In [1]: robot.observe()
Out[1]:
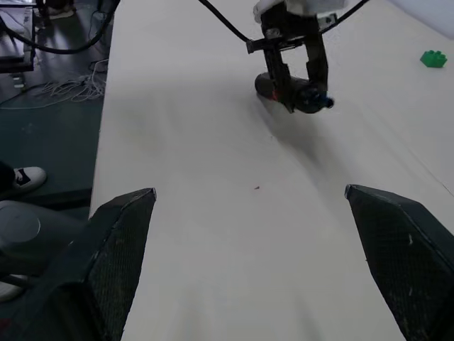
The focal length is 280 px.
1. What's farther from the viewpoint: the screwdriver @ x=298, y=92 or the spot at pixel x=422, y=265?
the screwdriver @ x=298, y=92
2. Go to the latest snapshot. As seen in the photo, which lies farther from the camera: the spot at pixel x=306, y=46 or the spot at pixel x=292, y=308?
the spot at pixel x=306, y=46
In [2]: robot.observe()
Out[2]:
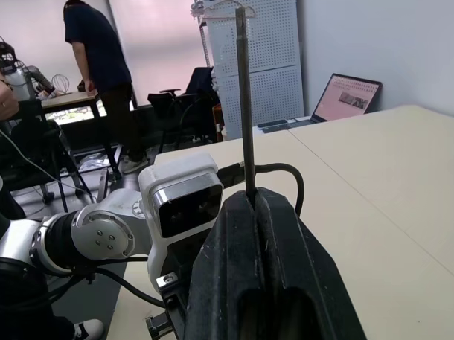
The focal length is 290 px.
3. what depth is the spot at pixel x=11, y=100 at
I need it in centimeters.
about 65 centimetres
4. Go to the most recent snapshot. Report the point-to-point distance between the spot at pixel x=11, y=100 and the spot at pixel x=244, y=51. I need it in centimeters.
about 77 centimetres
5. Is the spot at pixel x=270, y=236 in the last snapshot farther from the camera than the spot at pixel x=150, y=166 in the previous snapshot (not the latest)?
nope
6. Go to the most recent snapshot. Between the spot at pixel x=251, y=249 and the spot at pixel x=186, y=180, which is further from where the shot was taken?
the spot at pixel x=186, y=180
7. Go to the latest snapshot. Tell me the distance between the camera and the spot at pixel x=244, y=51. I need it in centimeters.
about 8 centimetres
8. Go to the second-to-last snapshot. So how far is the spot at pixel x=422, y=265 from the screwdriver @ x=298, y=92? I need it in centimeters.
about 25 centimetres
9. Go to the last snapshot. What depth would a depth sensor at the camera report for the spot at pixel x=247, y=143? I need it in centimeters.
about 10 centimetres
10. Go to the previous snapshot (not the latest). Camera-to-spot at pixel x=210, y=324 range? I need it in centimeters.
about 20 centimetres
